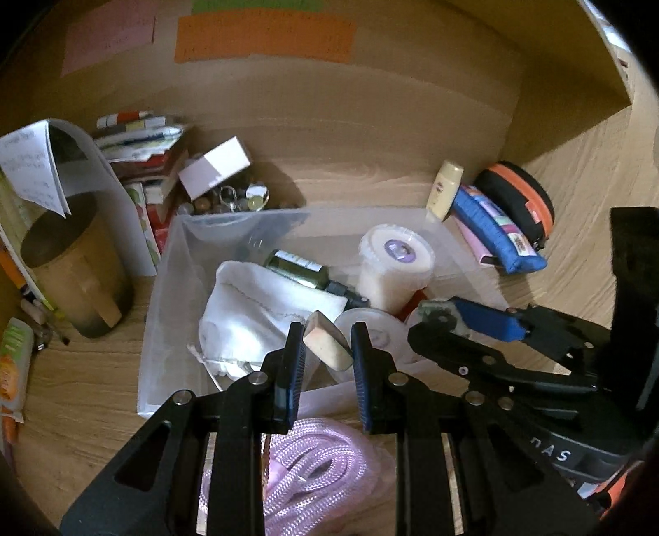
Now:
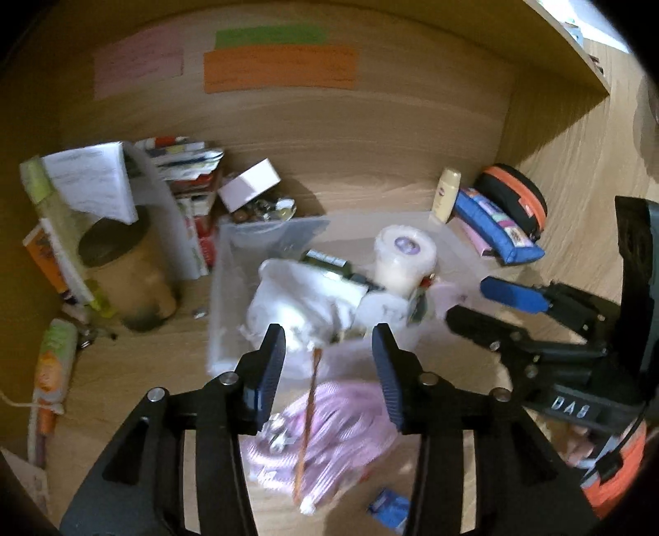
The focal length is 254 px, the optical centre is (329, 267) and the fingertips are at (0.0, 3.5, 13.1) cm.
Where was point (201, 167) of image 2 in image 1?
[155, 146]
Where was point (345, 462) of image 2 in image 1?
[318, 514]
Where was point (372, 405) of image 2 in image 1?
[348, 450]
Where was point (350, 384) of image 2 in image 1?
[321, 423]
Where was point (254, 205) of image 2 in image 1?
[219, 193]
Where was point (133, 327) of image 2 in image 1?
[82, 332]
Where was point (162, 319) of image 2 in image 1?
[110, 326]
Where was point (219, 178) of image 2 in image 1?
[182, 159]
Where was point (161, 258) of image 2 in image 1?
[111, 253]
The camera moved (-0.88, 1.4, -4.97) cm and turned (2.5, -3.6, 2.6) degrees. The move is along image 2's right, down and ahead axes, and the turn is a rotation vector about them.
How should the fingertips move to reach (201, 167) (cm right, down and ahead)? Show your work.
In image 1: (155, 146)
Lens distortion: too large to triangulate
Depth by eye: about 22.2 cm
Right of the camera: about -13.2 cm
Down from the camera: about -10.2 cm
From the fingertips = (right, down, depth) - fingertips = (-13.2, -10.2, 22.2) - (0.0, 3.5, 13.1) = (-13.2, -13.7, 9.1) cm
If I closed now, would that point be between the fingertips? no
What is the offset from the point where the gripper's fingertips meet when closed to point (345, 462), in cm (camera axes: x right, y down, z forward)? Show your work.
In image 1: (318, 514)
Lens distortion: too large to triangulate
Depth by eye: about 12.4 cm
Right of the camera: about 1.0 cm
Down from the camera: about 12.3 cm
From the fingertips = (right, down, depth) - fingertips = (1.0, 12.3, 12.4) - (0.0, 3.5, 13.1) = (1.0, 8.8, -0.7) cm
If I closed now, would that point be between the fingertips? no
